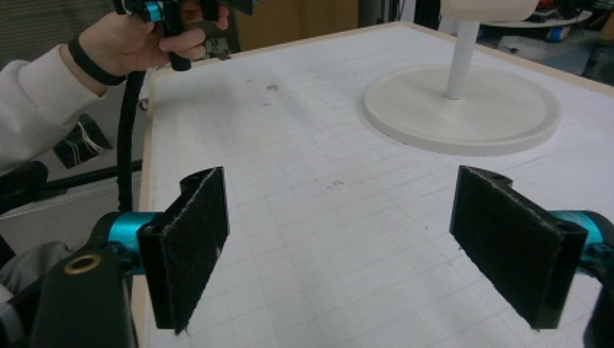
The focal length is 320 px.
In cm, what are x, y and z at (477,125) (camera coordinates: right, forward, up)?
(16.8, 30.9, 4.7)

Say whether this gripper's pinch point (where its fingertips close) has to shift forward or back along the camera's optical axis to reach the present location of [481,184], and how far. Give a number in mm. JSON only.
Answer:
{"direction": "back", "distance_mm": 23}

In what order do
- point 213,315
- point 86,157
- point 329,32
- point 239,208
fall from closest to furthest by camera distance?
point 213,315 < point 239,208 < point 86,157 < point 329,32

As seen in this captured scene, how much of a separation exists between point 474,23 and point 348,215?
0.233 meters

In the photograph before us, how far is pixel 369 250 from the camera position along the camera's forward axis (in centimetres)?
21.8

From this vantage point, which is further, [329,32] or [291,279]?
[329,32]

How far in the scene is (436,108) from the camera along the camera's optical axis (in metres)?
0.345

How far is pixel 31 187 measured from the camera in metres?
0.354

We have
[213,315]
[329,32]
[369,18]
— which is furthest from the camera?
[369,18]

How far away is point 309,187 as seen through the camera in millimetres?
277

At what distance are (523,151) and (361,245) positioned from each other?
0.190 m

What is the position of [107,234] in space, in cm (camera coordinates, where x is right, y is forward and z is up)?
(-4.8, 7.5, -1.5)

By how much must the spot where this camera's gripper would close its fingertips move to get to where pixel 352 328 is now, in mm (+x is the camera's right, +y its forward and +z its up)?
(17, 64, -81)

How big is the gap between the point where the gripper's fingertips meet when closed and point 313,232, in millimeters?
129

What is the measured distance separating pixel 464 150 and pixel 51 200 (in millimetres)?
1636

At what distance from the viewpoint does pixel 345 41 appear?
24.17 inches

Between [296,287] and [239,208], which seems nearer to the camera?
[296,287]

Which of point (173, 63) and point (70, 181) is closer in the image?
point (173, 63)

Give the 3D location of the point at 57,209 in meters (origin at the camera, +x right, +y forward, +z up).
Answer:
(-1.042, 1.304, -0.150)

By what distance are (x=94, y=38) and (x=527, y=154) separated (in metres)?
0.466

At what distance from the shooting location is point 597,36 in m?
2.288

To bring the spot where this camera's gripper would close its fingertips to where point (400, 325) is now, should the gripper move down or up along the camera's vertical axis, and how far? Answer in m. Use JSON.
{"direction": "down", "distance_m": 0.079}

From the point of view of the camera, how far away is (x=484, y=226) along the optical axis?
88 mm

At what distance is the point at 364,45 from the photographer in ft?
1.907

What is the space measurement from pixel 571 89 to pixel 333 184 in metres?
0.331

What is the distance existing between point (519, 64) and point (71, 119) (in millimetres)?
610

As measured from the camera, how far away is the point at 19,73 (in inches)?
14.14
